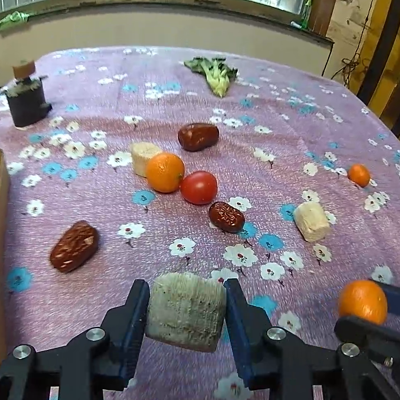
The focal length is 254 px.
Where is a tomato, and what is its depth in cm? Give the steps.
Pixel: (199, 186)
Edge pixels: (179, 188), (218, 188)
Size in pixels = 218 - 179 = 39 px
Actual size ~ 3.4 cm
Depth = focal length * actual size / size in pixels = 254 * 3.4 / 39 = 22.1 cm
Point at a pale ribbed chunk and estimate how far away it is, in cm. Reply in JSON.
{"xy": [185, 310], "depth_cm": 9.7}
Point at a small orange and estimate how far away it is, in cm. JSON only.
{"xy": [360, 175], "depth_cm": 27.3}
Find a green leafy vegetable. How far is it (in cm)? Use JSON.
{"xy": [215, 73], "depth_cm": 40.0}
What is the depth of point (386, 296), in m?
0.115
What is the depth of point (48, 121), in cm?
29.7
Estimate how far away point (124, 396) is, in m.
0.126
